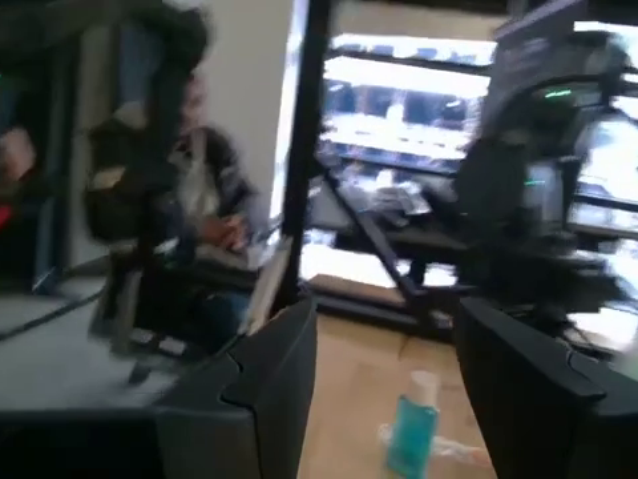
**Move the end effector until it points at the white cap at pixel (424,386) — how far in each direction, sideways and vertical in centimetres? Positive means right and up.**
+4.9, -17.9

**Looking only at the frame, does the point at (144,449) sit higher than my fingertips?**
no

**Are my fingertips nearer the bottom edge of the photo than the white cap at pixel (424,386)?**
no

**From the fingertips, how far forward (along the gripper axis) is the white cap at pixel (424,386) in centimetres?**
18.8

